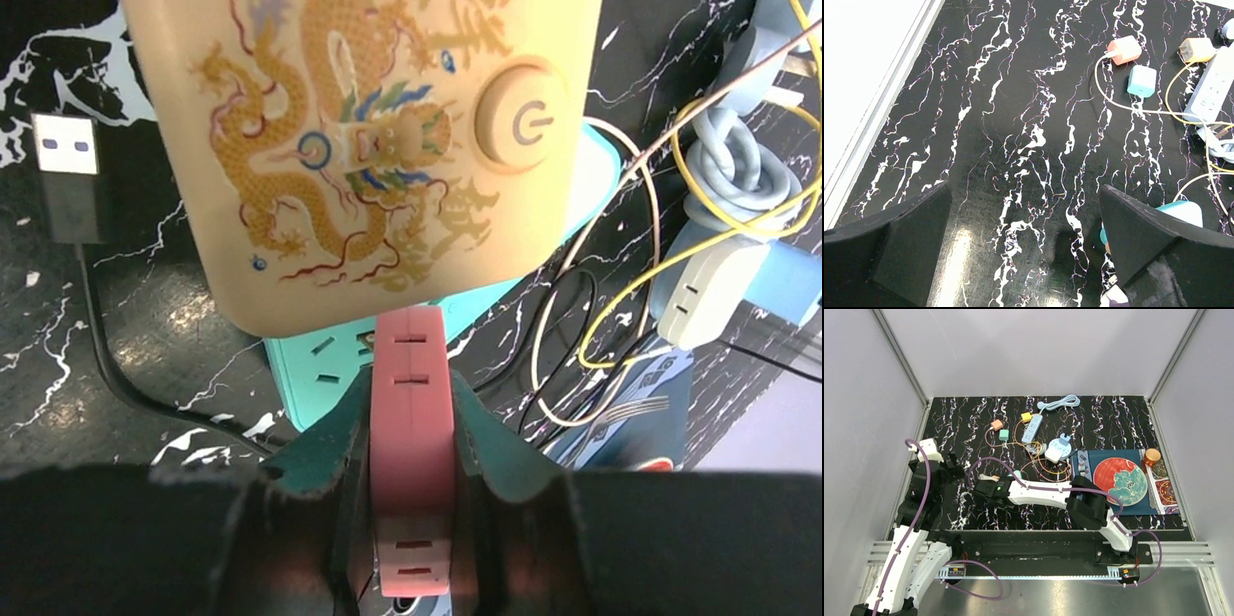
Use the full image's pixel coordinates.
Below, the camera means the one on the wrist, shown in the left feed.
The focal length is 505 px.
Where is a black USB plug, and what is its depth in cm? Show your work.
Location: (65, 157)
Opposite edges: (64, 116), (83, 244)
Apparent size = √((83 − 64)² + (244 − 116)²) = 129 px
Actual size ≈ 2.9 cm
Depth = focal length × actual size / apparent size = 505 × 2.9 / 129 = 11.4 cm
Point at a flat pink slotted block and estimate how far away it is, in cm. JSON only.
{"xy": [411, 371], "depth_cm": 11.4}
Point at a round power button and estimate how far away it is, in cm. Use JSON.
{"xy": [515, 116], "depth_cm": 6.9}
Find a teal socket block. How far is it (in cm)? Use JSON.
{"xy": [315, 366], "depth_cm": 16.7}
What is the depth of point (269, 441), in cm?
20.1
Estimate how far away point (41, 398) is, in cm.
14.1
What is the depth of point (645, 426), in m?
0.454
